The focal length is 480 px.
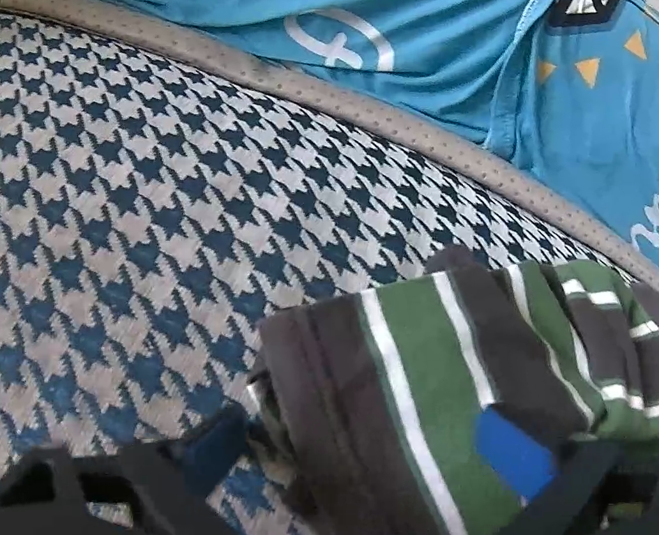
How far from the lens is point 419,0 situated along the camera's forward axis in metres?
0.26

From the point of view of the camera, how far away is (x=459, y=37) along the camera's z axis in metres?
0.27

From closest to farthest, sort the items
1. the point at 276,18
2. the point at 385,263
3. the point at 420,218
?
the point at 385,263
the point at 420,218
the point at 276,18

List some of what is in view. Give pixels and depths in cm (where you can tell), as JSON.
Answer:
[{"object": "crumpled garment", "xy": [423, 373]}, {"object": "blue-and-beige houndstooth bed cover", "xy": [71, 195], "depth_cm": 18.4}]

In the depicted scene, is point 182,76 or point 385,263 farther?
point 182,76

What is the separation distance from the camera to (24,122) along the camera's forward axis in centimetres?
19.5

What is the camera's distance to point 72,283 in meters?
0.16

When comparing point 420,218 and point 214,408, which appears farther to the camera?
point 420,218

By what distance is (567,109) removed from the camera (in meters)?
0.28

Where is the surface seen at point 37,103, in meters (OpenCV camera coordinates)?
(-0.153, -0.088, 0.205)

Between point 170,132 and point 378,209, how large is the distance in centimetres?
11.2

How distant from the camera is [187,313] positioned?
0.17 m

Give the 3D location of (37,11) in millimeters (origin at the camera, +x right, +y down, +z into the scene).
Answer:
(-198, -174, 241)

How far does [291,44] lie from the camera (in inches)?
11.14

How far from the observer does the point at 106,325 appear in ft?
0.52

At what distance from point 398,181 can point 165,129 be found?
128 mm

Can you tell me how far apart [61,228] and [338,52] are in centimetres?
19.8

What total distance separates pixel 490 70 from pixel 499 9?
0.04 m
